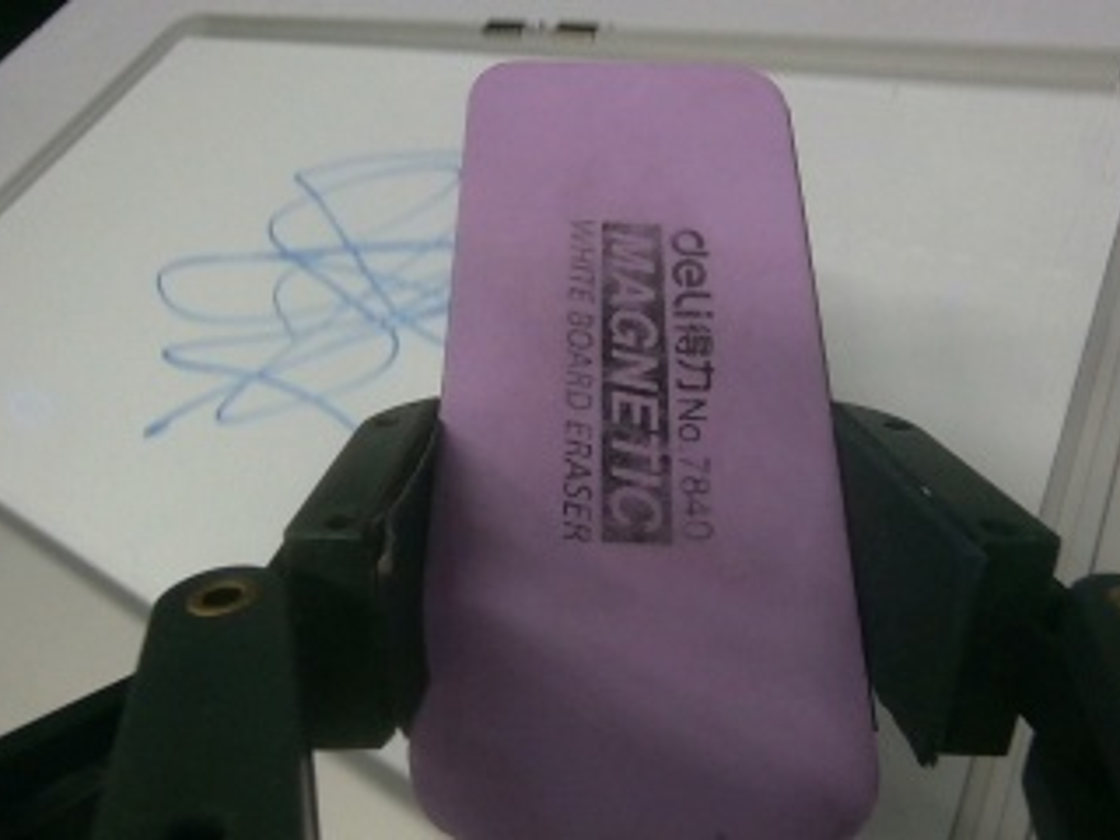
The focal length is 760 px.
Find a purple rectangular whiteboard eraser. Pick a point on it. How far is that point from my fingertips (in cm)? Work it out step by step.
Where the fingertips would meet: pixel (615, 464), depth ~ 11.2 cm
Purple rectangular whiteboard eraser: pixel (645, 708), depth ~ 8.0 cm
Forward = object depth - fingertip depth = 8.0 - 11.2 = -3.2 cm
Right of the fingertips ~ 0.1 cm
Down from the fingertips ~ 2.4 cm
Straight-line distance = sqrt(forward**2 + right**2 + down**2) = sqrt((-3.2)**2 + 0.1**2 + 2.4**2) = 4.0 cm
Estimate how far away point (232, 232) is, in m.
0.288
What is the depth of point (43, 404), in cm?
26.6
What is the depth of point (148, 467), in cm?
23.5
